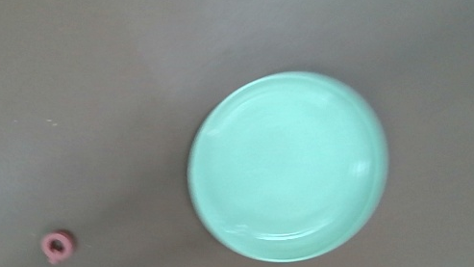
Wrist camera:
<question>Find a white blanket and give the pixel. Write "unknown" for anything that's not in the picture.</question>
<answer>unknown</answer>
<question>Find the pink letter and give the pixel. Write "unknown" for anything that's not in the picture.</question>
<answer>(58, 246)</answer>
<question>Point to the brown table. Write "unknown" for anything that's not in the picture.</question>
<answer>(44, 73)</answer>
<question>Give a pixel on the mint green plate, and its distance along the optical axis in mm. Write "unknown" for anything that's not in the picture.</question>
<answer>(288, 166), 400 mm</answer>
